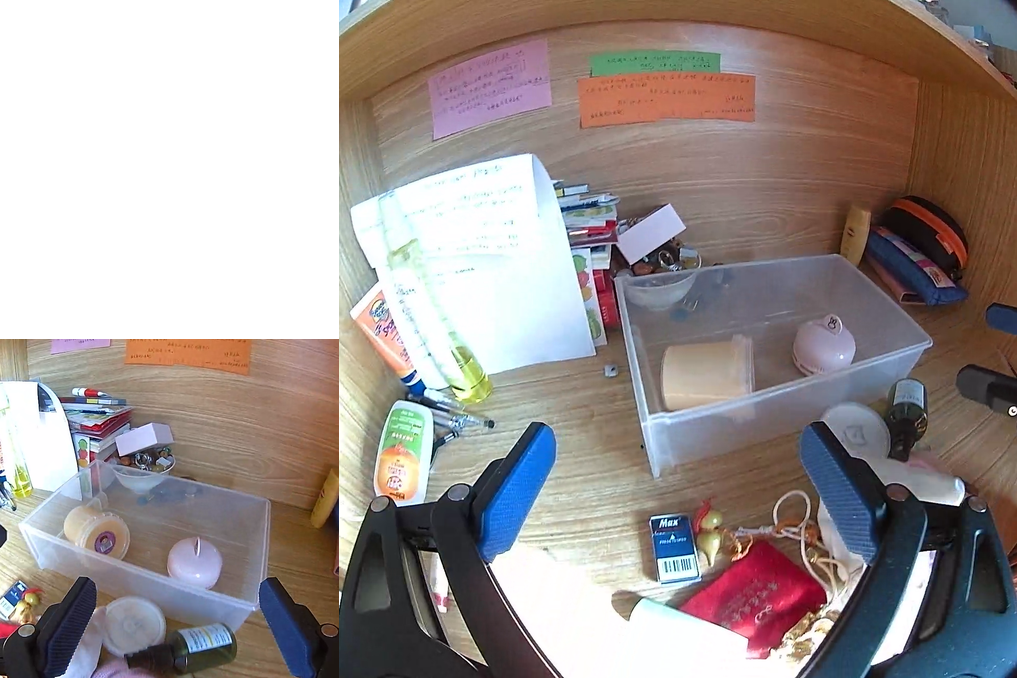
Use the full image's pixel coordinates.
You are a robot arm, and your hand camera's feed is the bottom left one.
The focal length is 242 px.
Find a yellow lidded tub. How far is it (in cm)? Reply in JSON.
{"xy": [96, 532], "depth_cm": 24.4}
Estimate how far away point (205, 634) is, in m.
0.18
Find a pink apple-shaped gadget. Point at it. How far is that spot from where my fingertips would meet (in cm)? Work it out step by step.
Where the fingertips would meet: pixel (178, 585), depth ≈ 12.9 cm
Pink apple-shaped gadget: pixel (195, 563), depth ≈ 25.3 cm
Forward = object depth - fingertip depth = 25.3 - 12.9 = 12.4 cm
Right of the fingertips ≈ 1.8 cm
Down from the fingertips ≈ 1.0 cm
Distance = sqrt(forward^2 + right^2 + down^2) = sqrt(12.4^2 + 1.8^2 + 1.0^2) = 12.6 cm
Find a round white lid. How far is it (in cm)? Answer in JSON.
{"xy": [134, 625], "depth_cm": 20.4}
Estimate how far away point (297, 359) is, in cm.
26.5
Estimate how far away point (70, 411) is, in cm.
34.3
